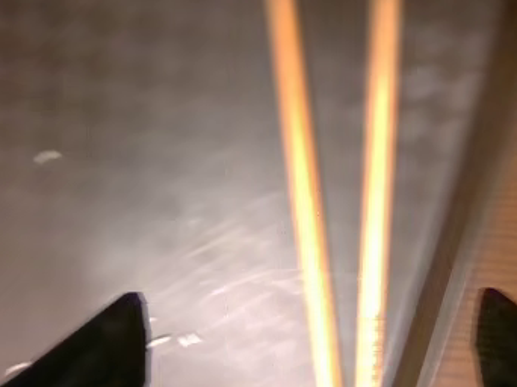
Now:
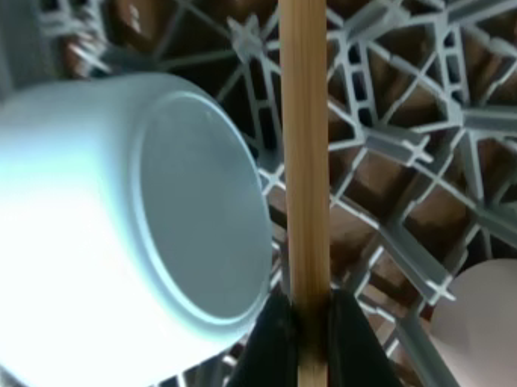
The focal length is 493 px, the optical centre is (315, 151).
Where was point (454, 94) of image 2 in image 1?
out of view
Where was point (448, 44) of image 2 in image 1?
out of view
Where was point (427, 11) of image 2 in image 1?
out of view
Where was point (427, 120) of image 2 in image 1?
out of view
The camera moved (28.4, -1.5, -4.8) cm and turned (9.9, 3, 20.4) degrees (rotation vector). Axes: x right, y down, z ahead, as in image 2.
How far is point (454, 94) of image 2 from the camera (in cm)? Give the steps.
In image 1: out of view, so can't triangulate
Depth by eye ≈ 25.5 cm
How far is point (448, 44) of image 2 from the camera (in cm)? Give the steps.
In image 1: out of view, so can't triangulate
Depth by eye ≈ 25.2 cm
